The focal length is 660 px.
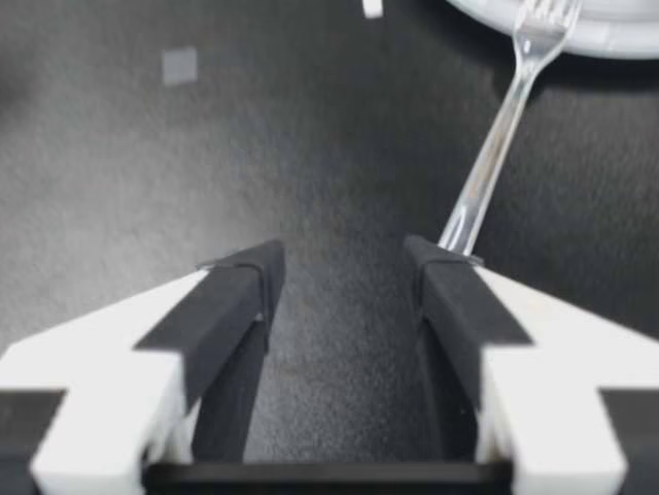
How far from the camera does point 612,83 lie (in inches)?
11.75

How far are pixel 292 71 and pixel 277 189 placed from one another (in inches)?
2.43

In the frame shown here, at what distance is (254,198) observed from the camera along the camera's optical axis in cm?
31.7

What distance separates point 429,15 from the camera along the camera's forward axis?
1.053 feet

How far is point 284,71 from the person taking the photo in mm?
330

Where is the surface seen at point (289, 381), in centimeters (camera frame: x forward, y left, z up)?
(29.0, 1.6, -5.5)

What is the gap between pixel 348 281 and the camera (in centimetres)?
29.7

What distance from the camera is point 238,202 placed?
318 mm

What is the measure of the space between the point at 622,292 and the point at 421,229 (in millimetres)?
88

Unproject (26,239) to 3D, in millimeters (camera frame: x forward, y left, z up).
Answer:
(334, 153, 9)

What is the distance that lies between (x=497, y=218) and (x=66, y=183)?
0.22 metres

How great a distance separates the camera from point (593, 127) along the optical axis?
0.29 m

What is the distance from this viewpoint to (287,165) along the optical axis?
0.32 m

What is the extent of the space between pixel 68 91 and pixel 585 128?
10.35 inches

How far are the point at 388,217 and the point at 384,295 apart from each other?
0.04m

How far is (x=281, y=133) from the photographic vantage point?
32.3 centimetres

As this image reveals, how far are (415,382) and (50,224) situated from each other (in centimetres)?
19.9

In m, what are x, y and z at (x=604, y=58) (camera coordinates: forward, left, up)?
(0.302, -0.128, 0.092)
